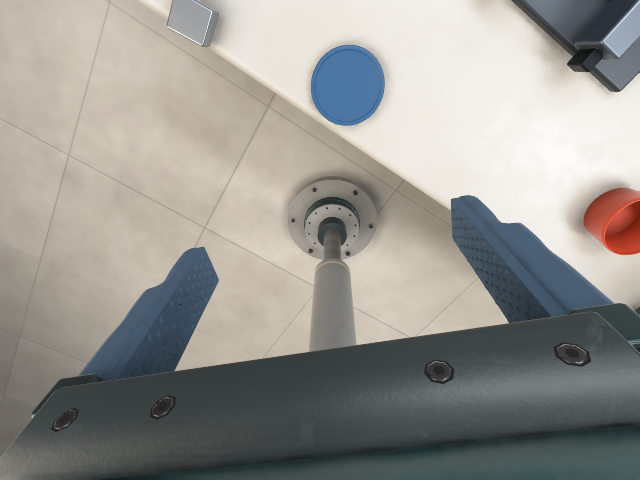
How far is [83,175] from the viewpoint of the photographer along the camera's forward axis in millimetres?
1396

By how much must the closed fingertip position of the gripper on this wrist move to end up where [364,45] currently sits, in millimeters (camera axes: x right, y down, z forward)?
(58, -265, 302)

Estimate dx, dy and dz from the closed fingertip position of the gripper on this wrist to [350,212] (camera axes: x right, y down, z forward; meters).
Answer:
(0.118, -0.110, 1.168)

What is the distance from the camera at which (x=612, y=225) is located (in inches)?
22.33

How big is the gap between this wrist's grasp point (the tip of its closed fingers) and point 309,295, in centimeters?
153.2

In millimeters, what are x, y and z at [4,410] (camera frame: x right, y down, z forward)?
(-2054, 1110, 2176)

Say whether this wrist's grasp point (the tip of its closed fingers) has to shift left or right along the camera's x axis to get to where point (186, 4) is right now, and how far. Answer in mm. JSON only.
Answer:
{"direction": "left", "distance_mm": 168}

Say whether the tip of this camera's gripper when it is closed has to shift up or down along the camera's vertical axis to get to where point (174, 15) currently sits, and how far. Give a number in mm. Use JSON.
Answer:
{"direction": "up", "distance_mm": 282}

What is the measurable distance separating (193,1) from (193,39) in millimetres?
41

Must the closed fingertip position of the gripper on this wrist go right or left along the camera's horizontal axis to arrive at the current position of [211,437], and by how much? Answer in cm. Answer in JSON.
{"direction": "left", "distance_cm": 2.1}

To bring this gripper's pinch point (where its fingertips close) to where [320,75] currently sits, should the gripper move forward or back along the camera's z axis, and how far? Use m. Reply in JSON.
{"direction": "forward", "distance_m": 0.314}

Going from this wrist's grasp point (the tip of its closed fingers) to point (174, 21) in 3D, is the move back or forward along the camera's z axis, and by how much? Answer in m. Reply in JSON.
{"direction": "forward", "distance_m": 0.269}

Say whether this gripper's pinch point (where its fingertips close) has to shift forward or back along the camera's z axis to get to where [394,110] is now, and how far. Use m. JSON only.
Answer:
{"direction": "forward", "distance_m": 0.340}

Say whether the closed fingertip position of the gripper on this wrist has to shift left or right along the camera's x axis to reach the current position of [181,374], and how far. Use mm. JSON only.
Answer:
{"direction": "left", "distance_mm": 31}

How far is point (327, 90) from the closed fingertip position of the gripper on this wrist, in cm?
38.7

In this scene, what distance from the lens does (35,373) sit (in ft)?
6.546

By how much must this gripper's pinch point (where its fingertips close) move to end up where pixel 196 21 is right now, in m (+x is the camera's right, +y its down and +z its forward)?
(-0.158, -0.276, 0.269)

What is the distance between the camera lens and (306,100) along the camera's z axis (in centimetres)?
48.9

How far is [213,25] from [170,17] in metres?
0.052

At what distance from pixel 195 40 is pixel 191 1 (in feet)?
0.136
